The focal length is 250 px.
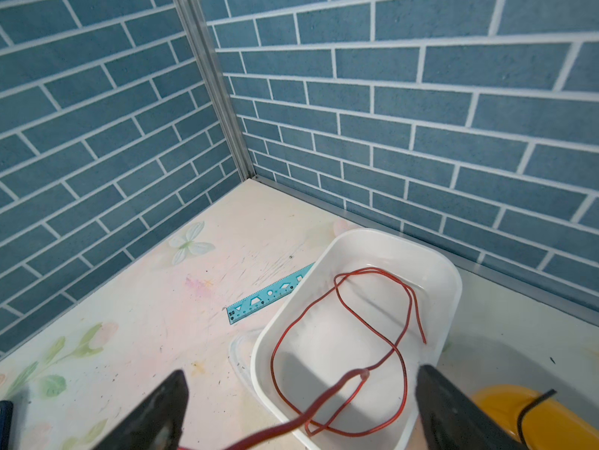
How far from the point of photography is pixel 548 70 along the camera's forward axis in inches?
9.13

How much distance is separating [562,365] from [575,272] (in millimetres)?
108

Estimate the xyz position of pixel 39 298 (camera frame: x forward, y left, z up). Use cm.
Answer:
(46.5, 48.5, -12.8)

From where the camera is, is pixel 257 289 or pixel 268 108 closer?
pixel 257 289

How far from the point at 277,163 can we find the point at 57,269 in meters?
0.479

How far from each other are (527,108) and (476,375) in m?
0.265

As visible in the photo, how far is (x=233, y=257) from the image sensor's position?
470mm

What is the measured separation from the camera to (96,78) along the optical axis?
17.10 inches

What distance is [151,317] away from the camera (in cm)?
40.9

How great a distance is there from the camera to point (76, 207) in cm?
46.5

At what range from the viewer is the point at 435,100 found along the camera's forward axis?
307mm

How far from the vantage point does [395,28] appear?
29.5cm

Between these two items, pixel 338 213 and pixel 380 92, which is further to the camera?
pixel 338 213

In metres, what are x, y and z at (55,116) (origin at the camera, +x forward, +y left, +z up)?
(0.412, 0.390, 0.161)

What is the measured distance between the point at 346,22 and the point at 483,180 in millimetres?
252

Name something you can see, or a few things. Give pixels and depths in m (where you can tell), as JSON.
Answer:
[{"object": "white tub", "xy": [455, 288], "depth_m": 0.285}, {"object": "teal ruler", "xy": [267, 296], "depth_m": 0.395}, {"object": "cable", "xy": [338, 387]}]

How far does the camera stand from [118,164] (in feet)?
1.621

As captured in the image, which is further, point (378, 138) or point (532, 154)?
point (378, 138)
